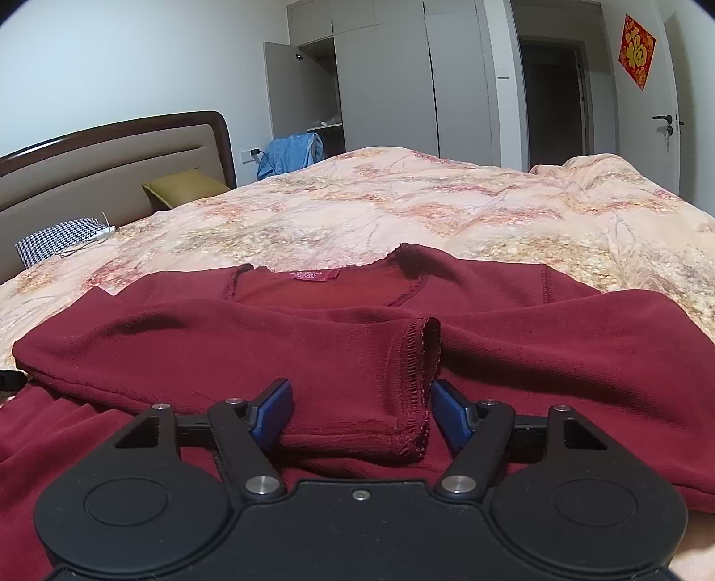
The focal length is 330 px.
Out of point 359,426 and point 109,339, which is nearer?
point 359,426

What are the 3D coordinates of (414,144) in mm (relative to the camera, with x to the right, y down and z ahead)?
(407, -1272, 2365)

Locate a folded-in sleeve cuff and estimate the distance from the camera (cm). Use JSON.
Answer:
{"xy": [414, 393], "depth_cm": 13.7}

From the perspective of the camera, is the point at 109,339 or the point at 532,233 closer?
the point at 109,339

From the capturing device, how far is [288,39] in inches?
89.88

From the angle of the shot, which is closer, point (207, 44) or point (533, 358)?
point (533, 358)

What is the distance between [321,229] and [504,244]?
0.852 ft

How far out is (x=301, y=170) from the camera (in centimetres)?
128.6

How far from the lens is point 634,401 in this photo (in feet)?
0.332

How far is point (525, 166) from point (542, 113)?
1612 mm

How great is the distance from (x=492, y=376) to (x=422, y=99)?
103.47 inches

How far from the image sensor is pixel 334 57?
263.4cm

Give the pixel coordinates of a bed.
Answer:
(402, 210)

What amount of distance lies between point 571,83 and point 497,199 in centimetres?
376.5

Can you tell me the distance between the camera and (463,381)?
149 millimetres

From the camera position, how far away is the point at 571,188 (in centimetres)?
61.0

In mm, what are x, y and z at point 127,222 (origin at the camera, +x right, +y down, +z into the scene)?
(-1134, -413, 1292)

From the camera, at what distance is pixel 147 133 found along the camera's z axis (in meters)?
1.323

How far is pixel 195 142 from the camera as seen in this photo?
160.5 centimetres
